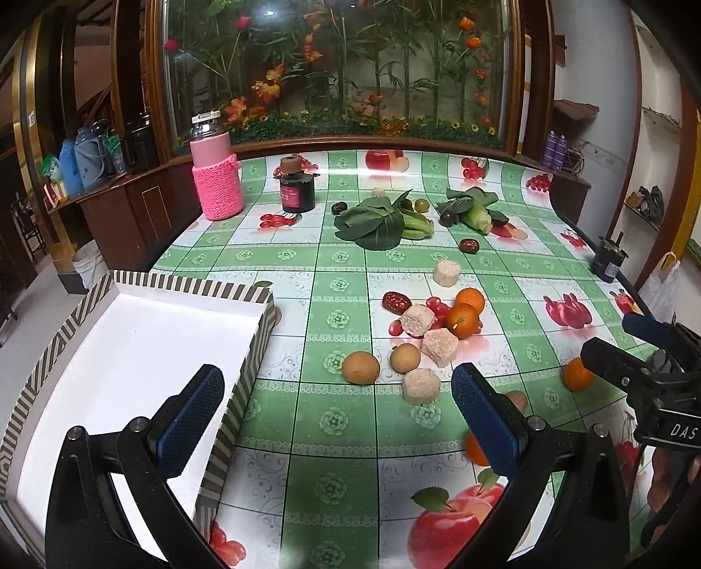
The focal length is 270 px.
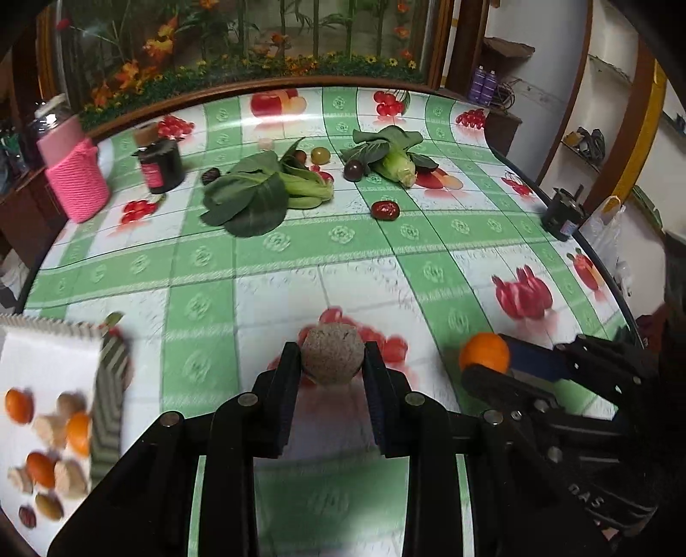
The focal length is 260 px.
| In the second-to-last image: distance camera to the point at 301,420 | 0.175 m |
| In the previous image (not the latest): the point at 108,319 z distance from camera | 0.226 m |
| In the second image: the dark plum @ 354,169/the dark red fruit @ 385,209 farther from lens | the dark plum |
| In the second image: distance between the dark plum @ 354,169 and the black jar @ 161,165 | 0.232 m |
